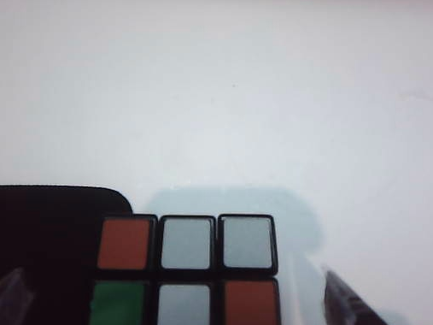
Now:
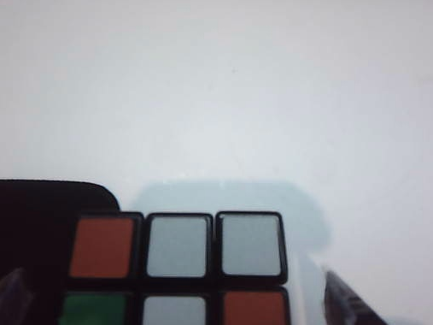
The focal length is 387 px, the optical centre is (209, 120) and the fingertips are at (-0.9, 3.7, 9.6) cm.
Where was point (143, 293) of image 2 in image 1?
[159, 282]
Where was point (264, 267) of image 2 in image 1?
[258, 261]
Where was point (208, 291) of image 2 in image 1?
[212, 280]
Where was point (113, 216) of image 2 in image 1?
[132, 218]
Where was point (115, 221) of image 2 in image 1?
[134, 222]
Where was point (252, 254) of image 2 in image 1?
[248, 250]
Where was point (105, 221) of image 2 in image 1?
[126, 221]
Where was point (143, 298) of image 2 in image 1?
[159, 286]
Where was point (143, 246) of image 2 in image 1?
[158, 243]
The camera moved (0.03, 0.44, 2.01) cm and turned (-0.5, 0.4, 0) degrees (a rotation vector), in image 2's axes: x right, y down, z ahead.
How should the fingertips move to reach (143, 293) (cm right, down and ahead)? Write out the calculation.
Match in image 1: (159, 282)
Lens distortion: small
With the camera's turn undone = (159, 282) rotated by (0.5, -0.4, 0) degrees = (156, 278)
Disparity in y = 278 − 293 = -15 px
Pixels from centre = 278 − 120 = 158 px
Depth = (focal length × move down − pixels from centre × move ahead) ÷ disparity = (387 × 0.44 − 158 × 2.01) ÷ (-15) = (170.28 − 317.58) ÷ (-15) = -147.3 ÷ (-15) = 9.8 cm
Right of the camera = (x − centre x) × depth ÷ focal length = (143 − 209) × 9.8 ÷ 387 = -1.7 cm
Down from the camera = (y − centre y) × depth ÷ focal length = (293 − 120) × 9.8 ÷ 387 = 4.4 cm
From the fingertips = (right, down, depth) − fingertips = (-1.7, 4.4, 9.8) − (-0.9, 3.7, 9.6) = (-0.8, 0.7, 0.2) cm
If I closed now, would that point be between the fingertips? yes
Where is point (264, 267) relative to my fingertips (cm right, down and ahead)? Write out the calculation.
Match in image 1: (258, 261)
Lens distortion: small
With the camera's turn undone = (258, 261) rotated by (0.5, -0.4, 0) degrees = (255, 257)
Disparity in y = 257 − 267 = -10 px
Pixels from centre = 257 − 120 = 137 px
Depth = (focal length × move down − pixels from centre × move ahead) ÷ disparity = (387 × 0.44 − 137 × 2.01) ÷ (-10) = (170.28 − 275.37) ÷ (-10) = -105.09 ÷ (-10) = 10.5 cm
Right of the camera = (x − centre x) × depth ÷ focal length = (264 − 209) × 10.5 ÷ 387 = 1.5 cm
Down from the camera = (y − centre y) × depth ÷ focal length = (267 − 120) × 10.5 ÷ 387 = 4.0 cm
From the fingertips = (right, down, depth) − fingertips = (1.5, 4.0, 10.5) − (-0.9, 3.7, 9.6) = (2.4, 0.3, 0.9) cm
If I closed now, would that point be between the fingertips? maybe
